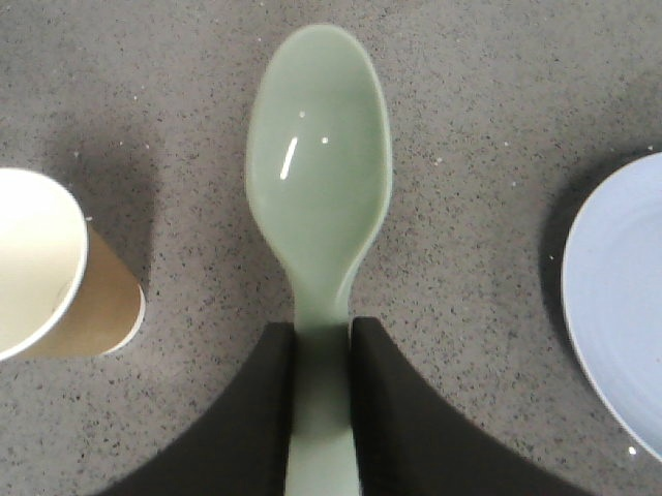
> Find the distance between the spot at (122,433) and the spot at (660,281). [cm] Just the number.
36
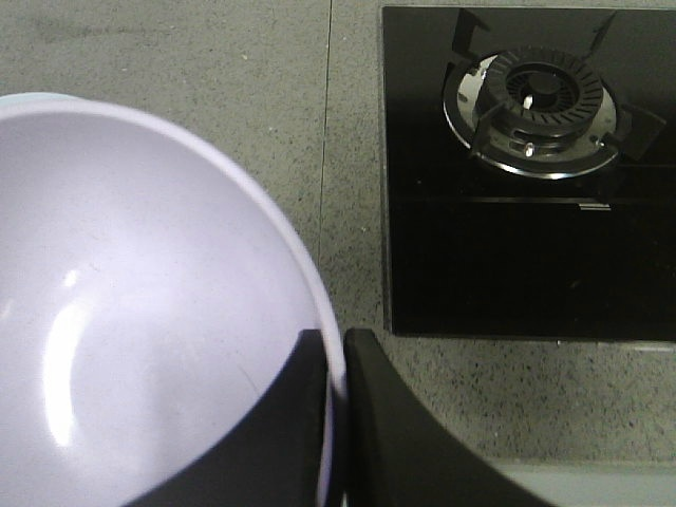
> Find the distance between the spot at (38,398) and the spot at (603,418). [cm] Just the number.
35
